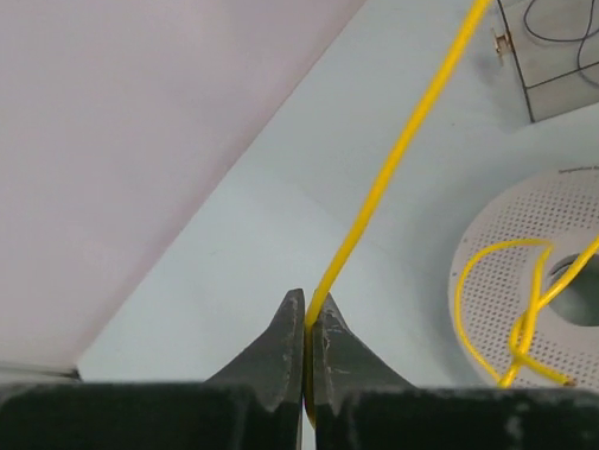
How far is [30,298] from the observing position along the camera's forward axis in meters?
0.605

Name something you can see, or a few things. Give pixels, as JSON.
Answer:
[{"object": "cable", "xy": [401, 144]}]

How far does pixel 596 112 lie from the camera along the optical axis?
1.405 feet

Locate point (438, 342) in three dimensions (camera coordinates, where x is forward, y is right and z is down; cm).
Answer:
(42.8, 13.1, 11.1)

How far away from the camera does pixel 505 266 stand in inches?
14.14

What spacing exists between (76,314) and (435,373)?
19.81 inches

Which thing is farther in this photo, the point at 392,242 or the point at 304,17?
the point at 304,17

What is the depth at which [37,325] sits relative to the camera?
63.3cm

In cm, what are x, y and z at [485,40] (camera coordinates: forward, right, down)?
(51.9, 21.0, -20.7)

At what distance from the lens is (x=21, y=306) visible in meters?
0.605

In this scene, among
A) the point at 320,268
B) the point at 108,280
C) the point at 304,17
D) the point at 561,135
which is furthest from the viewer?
the point at 108,280

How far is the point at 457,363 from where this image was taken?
1.352 ft

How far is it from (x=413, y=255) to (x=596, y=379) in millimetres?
204

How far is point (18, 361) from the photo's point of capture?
648 millimetres

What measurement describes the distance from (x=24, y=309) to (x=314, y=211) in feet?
1.317

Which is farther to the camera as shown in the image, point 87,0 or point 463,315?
point 87,0

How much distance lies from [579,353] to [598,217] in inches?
4.04

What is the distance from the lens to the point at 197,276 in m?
0.623
